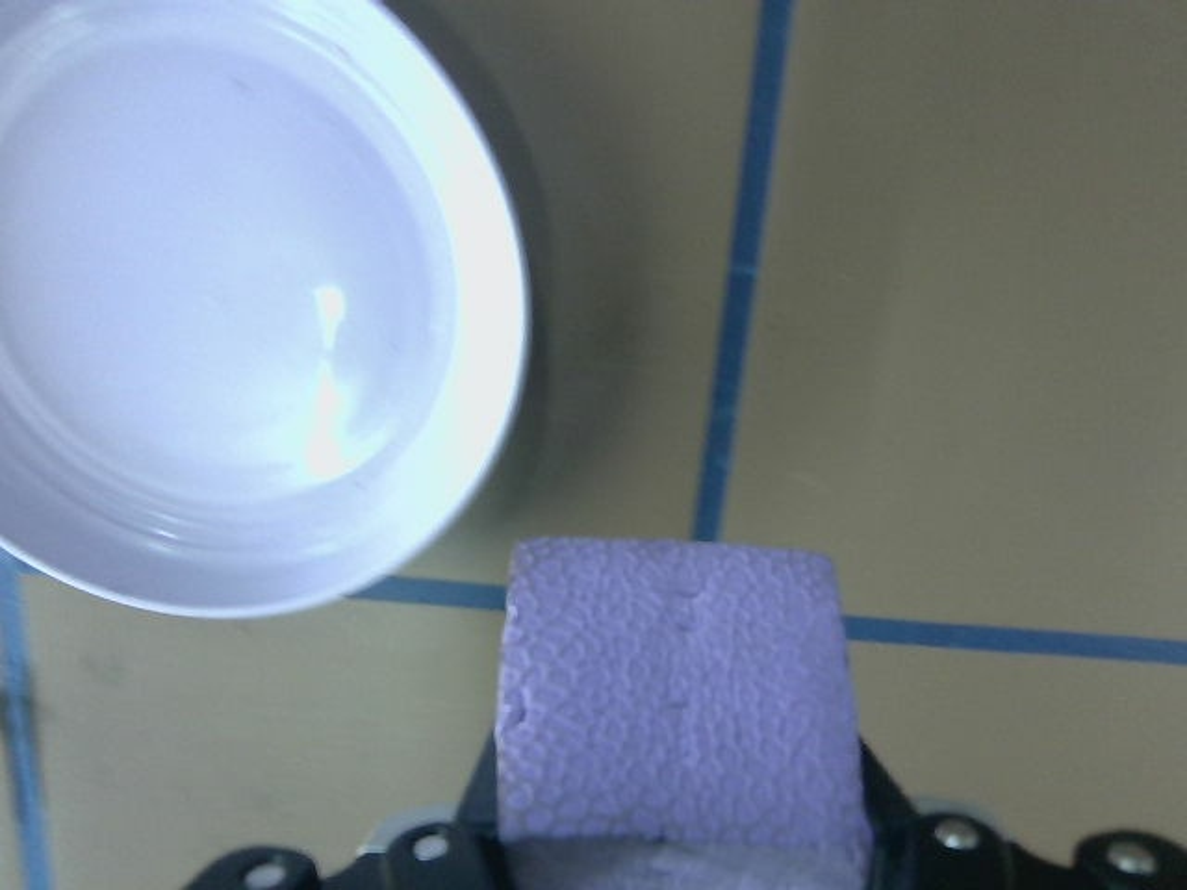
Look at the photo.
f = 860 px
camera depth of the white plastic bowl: 26.8 centimeters.
